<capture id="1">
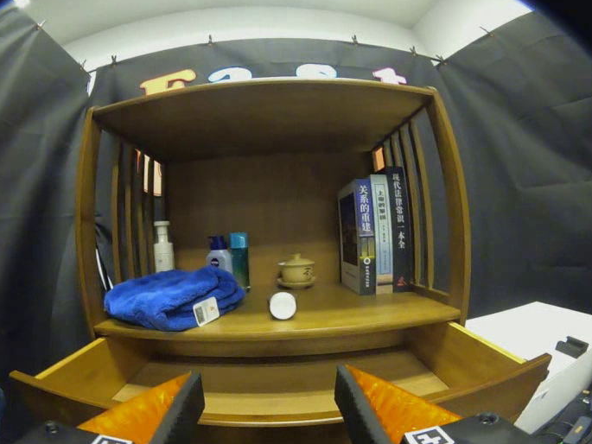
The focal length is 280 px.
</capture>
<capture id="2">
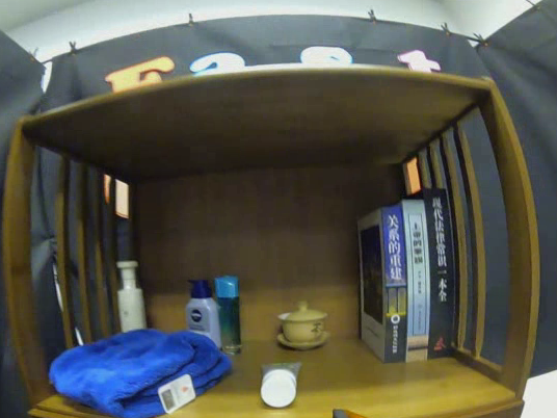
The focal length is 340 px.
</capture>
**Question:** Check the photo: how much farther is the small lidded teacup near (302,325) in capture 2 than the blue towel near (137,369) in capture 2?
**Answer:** 10.3 in

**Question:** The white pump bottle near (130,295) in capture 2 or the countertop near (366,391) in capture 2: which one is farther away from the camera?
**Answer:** the white pump bottle

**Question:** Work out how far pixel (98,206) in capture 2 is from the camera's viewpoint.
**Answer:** 21.0 in

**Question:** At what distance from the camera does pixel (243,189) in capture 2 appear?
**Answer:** 27.8 in

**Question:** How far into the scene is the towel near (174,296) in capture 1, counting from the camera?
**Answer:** 13.1 in

